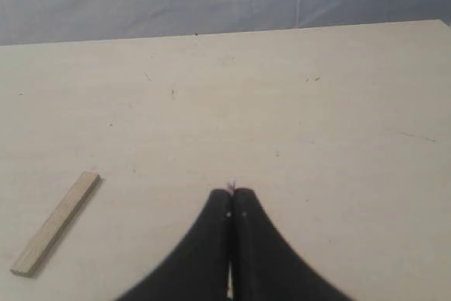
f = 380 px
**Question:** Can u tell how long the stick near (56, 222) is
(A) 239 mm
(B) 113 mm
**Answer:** B

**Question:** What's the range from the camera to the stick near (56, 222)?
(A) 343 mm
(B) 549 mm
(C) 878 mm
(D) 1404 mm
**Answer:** A

